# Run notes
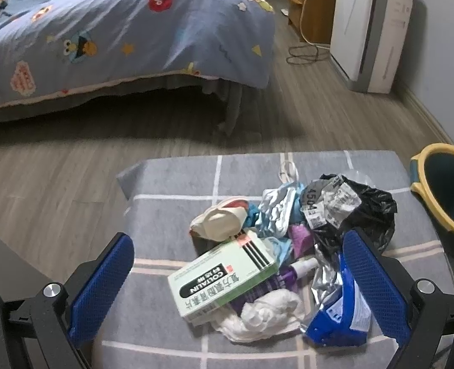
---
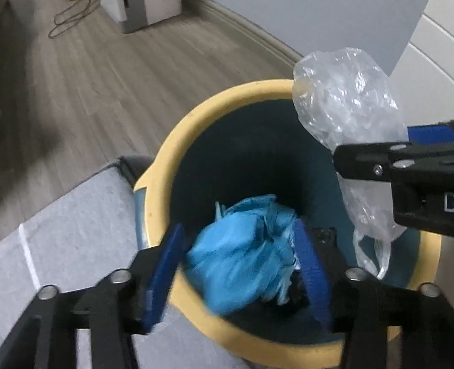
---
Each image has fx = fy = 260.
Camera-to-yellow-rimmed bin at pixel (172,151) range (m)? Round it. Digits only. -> 0.21
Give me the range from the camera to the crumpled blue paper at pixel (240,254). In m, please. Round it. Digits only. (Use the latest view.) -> 0.10
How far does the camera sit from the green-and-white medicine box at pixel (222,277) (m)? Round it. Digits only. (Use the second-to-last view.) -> 0.29
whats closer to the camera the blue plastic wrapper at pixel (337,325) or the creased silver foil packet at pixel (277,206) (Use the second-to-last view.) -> blue plastic wrapper
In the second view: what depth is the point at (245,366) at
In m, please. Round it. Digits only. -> 0.16
